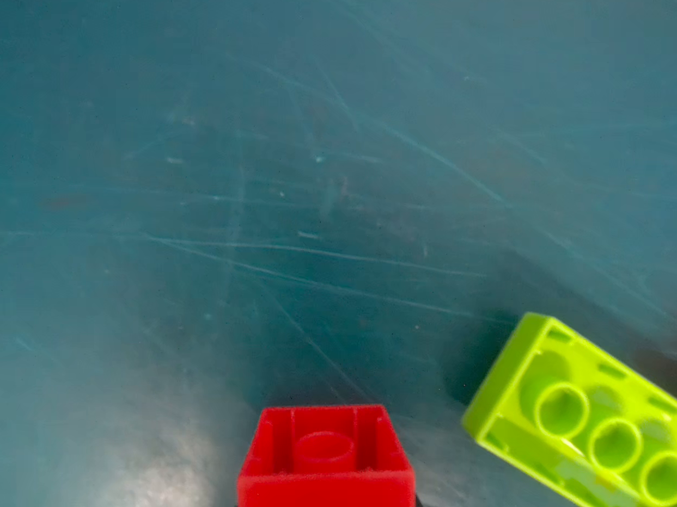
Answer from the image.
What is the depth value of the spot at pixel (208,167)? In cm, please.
9
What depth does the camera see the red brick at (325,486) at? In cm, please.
6
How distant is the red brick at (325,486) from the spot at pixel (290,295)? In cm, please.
4
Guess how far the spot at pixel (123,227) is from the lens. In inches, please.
4
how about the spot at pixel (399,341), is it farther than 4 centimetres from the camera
Yep.
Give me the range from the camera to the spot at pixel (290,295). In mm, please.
94
